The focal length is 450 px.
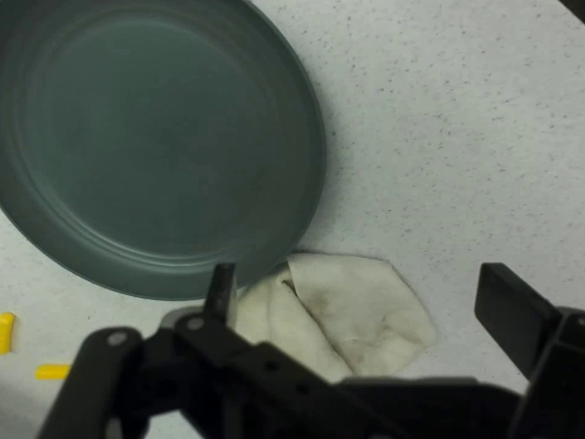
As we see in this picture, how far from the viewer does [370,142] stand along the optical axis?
331 millimetres

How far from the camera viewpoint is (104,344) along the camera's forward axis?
10.2 cm

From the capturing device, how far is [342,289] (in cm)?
38.1

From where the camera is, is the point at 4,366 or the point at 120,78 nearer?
the point at 120,78

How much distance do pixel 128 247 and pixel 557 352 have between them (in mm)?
339

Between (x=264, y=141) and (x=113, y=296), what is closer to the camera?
(x=264, y=141)

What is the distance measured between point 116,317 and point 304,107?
0.279 metres

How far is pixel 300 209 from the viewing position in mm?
345

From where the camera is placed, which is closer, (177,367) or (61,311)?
(177,367)

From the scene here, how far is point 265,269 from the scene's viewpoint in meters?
0.361

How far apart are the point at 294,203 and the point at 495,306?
210 mm

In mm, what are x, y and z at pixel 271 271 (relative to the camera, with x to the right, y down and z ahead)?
(-18, 44, 377)

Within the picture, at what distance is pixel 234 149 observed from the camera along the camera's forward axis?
0.334 m

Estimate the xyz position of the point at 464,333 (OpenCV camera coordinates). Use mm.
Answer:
(154, 103, 412)

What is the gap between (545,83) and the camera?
306 mm

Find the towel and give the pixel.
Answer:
(364, 305)

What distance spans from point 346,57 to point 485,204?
15.5cm

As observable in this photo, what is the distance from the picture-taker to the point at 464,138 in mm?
326
